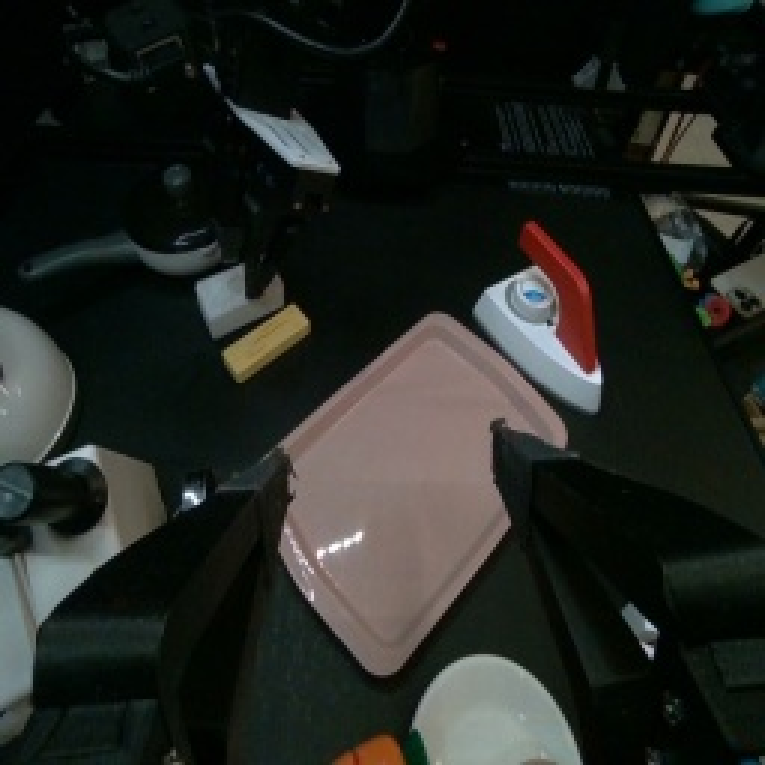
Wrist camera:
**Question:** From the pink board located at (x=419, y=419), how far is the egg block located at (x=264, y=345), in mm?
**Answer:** 146 millimetres

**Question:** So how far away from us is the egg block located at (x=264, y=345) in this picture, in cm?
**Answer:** It's about 41.5 centimetres away.

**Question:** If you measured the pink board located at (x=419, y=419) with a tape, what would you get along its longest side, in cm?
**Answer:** It's about 22.2 centimetres long.

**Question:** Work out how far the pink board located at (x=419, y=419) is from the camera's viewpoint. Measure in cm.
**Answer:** About 39.0 centimetres.

